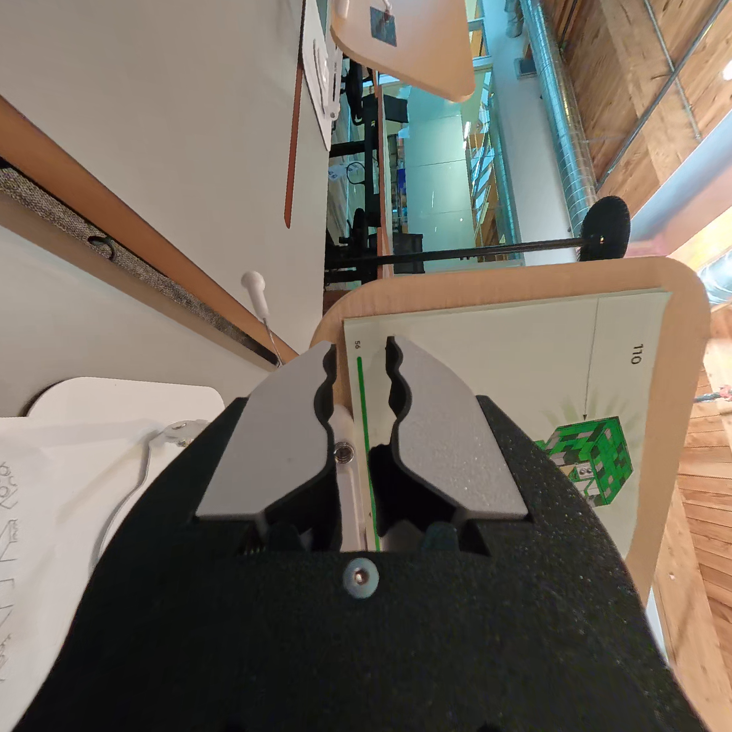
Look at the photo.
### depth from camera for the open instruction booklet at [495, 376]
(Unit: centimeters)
16.3 cm

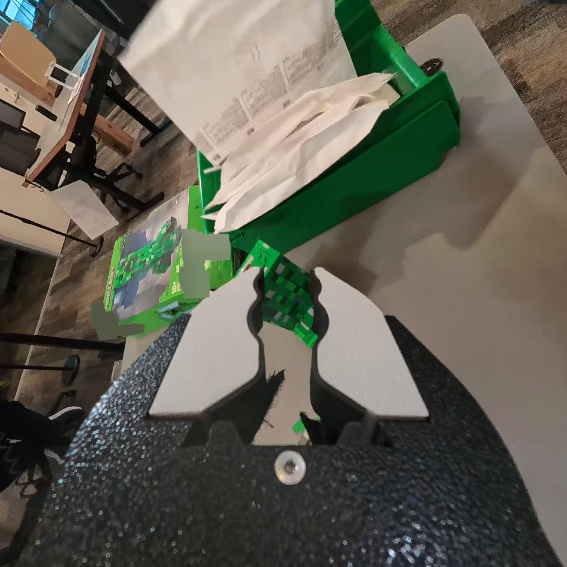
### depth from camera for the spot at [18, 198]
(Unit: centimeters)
324.0 cm

